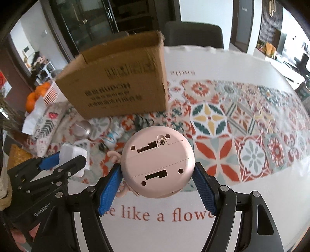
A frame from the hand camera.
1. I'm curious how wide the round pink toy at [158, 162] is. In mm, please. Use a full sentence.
The round pink toy at [158, 162] has a width of 66 mm.
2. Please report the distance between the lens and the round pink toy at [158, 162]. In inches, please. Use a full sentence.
From the lens, the round pink toy at [158, 162] is about 3.9 in away.
